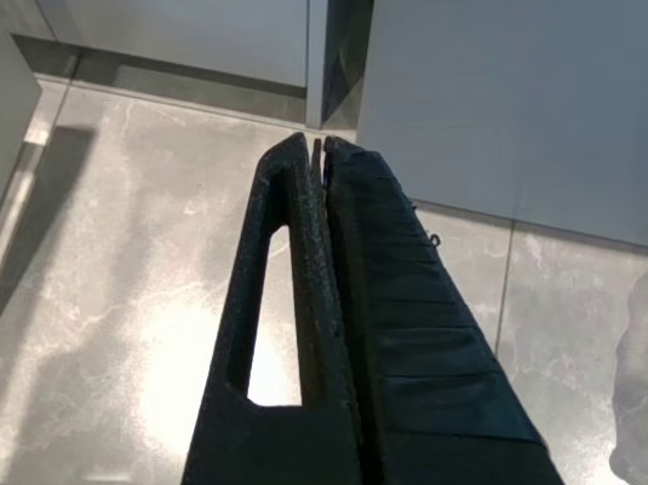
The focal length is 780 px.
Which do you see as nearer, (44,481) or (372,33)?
(372,33)

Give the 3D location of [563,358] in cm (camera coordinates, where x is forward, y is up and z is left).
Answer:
(84.8, -12.2, -25.0)

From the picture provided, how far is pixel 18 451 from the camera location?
807 mm

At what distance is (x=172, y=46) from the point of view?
819 millimetres

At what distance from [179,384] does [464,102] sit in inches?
16.50

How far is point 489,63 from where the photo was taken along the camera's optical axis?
0.610 m

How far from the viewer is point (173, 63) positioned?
3.029 feet

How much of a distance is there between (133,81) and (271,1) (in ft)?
0.919

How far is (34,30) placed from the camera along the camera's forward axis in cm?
84.1

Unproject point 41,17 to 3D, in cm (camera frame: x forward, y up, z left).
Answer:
(81.2, 24.7, 31.1)

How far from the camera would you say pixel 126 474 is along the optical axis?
803mm

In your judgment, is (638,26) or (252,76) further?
(252,76)

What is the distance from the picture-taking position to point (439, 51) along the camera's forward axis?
0.610 metres

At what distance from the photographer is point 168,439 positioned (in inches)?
32.09

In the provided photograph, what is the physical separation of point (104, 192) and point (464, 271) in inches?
16.52

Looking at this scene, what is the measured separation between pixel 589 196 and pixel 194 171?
0.429 m

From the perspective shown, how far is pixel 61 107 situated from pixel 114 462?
1.382 feet

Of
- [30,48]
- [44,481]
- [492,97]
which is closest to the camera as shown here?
[492,97]

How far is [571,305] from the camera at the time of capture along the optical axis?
862 millimetres

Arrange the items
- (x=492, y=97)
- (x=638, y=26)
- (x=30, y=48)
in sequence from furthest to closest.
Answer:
(x=30, y=48), (x=492, y=97), (x=638, y=26)

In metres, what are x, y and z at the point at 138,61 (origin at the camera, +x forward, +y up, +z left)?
(0.928, 0.224, 0.231)

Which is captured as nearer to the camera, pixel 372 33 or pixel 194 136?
pixel 372 33

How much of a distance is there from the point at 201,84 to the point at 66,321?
322mm
